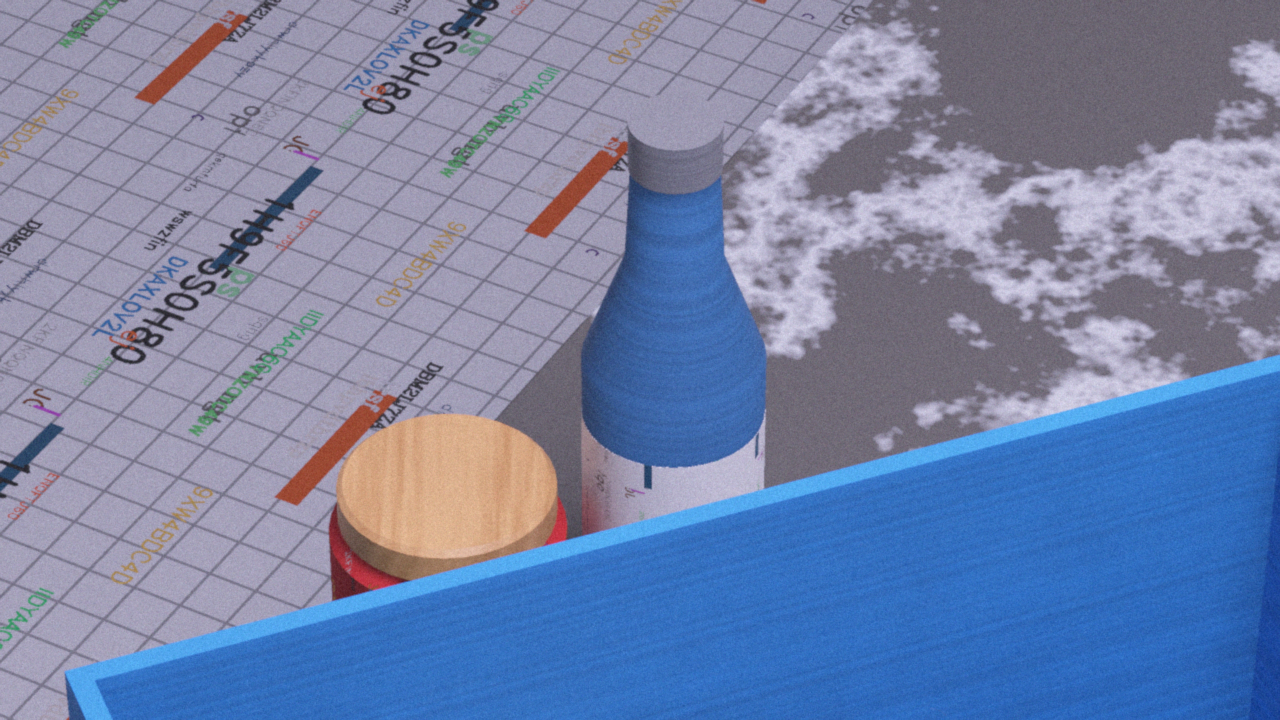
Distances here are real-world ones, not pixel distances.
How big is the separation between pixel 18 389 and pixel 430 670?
67.99 inches

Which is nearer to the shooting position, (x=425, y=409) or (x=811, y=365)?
(x=811, y=365)

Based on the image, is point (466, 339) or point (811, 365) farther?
point (466, 339)

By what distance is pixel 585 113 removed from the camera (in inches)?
129.53

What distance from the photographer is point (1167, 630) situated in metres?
1.476

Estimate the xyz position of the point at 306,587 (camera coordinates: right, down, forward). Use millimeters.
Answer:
(-201, 137, 2914)

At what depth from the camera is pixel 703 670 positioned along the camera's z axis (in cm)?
140.9

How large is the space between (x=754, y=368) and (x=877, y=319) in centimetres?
25.3

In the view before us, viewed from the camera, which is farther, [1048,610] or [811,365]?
[811,365]

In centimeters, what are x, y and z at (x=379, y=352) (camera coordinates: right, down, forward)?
(-16.7, -0.5, 308.9)

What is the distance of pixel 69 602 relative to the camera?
9.524 ft

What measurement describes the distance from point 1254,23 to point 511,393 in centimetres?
117.0

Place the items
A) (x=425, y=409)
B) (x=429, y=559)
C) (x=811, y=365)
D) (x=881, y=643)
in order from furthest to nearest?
1. (x=425, y=409)
2. (x=811, y=365)
3. (x=429, y=559)
4. (x=881, y=643)

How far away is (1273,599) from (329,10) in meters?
1.978

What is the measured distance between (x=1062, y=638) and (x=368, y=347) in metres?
1.663

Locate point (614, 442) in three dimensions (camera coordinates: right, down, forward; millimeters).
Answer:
(-8, 27, 1554)

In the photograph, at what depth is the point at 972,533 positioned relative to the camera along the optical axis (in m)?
1.417

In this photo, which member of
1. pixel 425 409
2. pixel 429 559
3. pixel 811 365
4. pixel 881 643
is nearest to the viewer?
pixel 881 643

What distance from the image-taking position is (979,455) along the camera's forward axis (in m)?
1.398

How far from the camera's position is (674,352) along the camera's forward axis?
5.022 feet

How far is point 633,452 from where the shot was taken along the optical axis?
155.2 cm

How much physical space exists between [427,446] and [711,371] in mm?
111

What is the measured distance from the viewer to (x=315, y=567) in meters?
2.928
